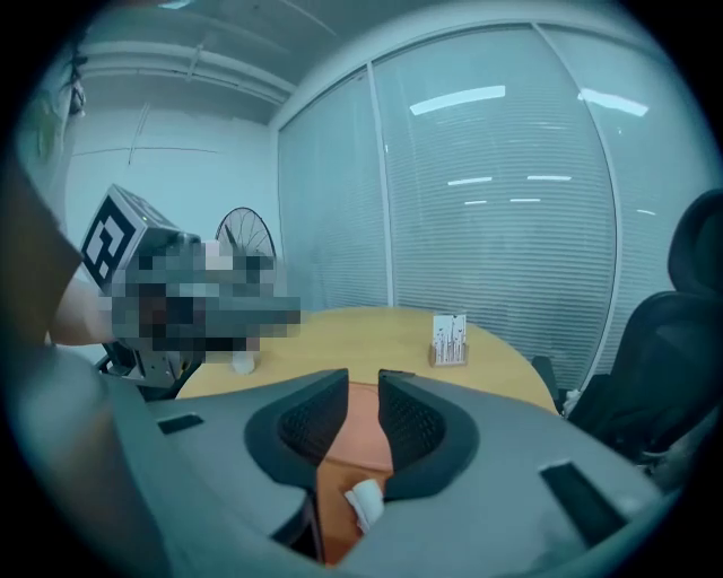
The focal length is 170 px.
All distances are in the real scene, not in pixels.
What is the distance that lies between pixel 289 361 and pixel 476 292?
824mm

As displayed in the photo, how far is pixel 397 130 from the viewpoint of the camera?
29.52 inches

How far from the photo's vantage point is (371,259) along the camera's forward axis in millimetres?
1027

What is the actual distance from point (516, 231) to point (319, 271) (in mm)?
1286

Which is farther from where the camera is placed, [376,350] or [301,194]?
[301,194]

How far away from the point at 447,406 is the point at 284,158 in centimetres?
212.7

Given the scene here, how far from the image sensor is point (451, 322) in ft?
1.381

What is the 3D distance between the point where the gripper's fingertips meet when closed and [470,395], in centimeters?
7.2

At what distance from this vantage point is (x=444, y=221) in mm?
741

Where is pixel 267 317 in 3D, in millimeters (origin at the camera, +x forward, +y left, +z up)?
(123, 74, -24)

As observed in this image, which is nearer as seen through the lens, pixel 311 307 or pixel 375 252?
pixel 375 252

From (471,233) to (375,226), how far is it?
20.43 inches

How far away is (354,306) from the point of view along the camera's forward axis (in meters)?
1.180

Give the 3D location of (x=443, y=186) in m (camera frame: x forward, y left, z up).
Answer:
(0.705, -0.392, 0.481)

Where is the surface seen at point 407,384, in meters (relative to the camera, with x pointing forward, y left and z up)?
(0.085, -0.025, -0.054)

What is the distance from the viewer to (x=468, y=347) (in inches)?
16.15

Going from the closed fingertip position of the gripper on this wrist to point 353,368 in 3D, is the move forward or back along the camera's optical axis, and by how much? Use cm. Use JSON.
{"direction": "forward", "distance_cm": 34.2}

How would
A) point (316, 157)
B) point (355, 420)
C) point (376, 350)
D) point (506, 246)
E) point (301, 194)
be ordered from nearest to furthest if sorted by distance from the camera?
point (355, 420) < point (376, 350) < point (506, 246) < point (316, 157) < point (301, 194)

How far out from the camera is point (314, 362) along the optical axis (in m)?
0.481

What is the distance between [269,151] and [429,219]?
2.037 m

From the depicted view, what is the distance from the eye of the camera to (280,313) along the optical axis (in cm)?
13.0

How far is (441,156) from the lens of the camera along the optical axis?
2.198 ft

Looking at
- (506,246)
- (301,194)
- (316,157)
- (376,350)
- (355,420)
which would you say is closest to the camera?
(355,420)

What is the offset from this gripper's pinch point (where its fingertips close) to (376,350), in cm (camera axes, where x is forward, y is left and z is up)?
(42.7, -5.6, -15.5)

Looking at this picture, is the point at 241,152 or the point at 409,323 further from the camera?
the point at 241,152

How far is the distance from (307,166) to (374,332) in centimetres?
142.4

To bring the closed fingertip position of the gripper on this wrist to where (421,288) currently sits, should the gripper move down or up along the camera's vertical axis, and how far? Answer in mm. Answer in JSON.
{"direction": "up", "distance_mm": 44}
